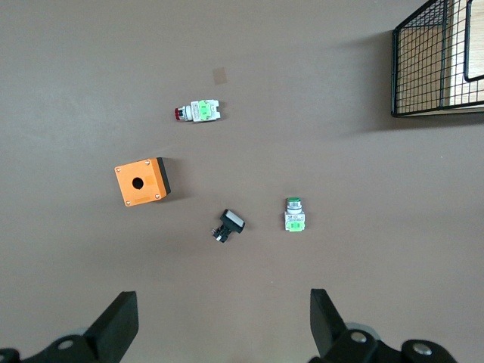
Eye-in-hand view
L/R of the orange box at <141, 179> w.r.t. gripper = left
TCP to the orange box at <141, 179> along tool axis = 378 mm
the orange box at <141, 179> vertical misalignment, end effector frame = up 39 mm
